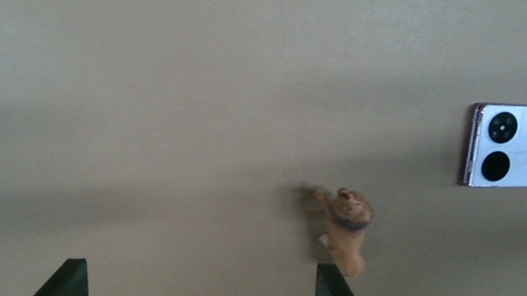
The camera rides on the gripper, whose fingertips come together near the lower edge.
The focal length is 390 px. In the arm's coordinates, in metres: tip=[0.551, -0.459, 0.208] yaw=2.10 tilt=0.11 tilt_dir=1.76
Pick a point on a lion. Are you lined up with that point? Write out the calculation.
Lion: at (344, 225)
Going straight down, the gripper lands at: (192, 175)
Gap right in the image ≈ 0.136 m
Gap up in the image ≈ -0.043 m
Image right, in the arm's axes = (cos(yaw), sin(yaw)) = (cos(2.10), sin(2.10)) = (-0.505, 0.863)
Image up, in the arm's axes = (-sin(yaw), cos(yaw)) = (-0.863, -0.505)
Move = gap right × image right + gap up × image up = 0.136 × (-0.505, 0.863) + (-0.043) × (-0.863, -0.505) = (-0.032, 0.139) m
Target = tip + move = (0.551, -0.459) + (-0.032, 0.139) = (0.519, -0.320) m
Distance to move = √((-0.032)² + 0.139²) = 0.143 m
Lined up (within 0.02 m)? 0.143 ≥ 0.02, so no
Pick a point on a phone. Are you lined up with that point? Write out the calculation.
Phone: at (506, 144)
Going straight down, the gripper lands at: (192, 175)
Gap right in the image ≈ 0.317 m
Gap up in the image ≈ 0.022 m
Image right, in the arm's axes = (cos(yaw), sin(yaw)) = (cos(2.10), sin(2.10)) = (-0.505, 0.863)
Image up, in the arm's axes = (-sin(yaw), cos(yaw)) = (-0.863, -0.505)
Move = gap right × image right + gap up × image up = 0.317 × (-0.505, 0.863) + 0.022 × (-0.863, -0.505) = (-0.179, 0.262) m
Target = tip + move = (0.551, -0.459) + (-0.179, 0.262) = (0.372, -0.197) m
Distance to move = √((-0.179)² + 0.262²) = 0.317 m
Lined up (within 0.02 m)? 0.317 ≥ 0.02, so no
